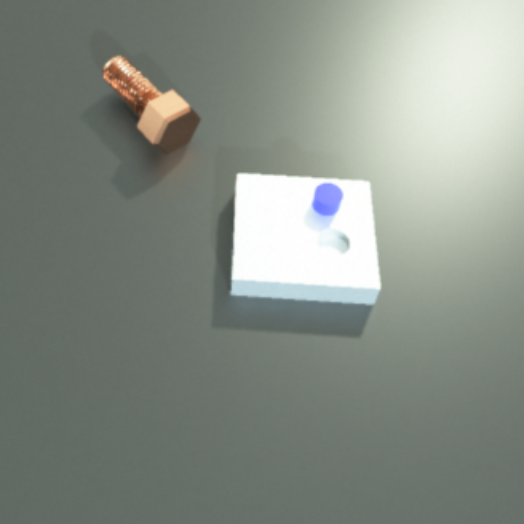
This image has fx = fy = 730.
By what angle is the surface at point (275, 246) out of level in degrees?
Roughly 0°.
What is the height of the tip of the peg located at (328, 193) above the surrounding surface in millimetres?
Roughly 10 mm.
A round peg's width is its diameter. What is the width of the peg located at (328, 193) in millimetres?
Roughly 16 mm.
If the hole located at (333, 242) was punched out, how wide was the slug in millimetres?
Roughly 18 mm.
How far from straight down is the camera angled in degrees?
Roughly 34°.
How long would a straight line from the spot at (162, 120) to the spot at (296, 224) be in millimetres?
Roughly 100 mm.
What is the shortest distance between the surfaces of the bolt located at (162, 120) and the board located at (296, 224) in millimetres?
Roughly 46 mm.
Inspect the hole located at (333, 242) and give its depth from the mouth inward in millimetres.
Roughly 6 mm.
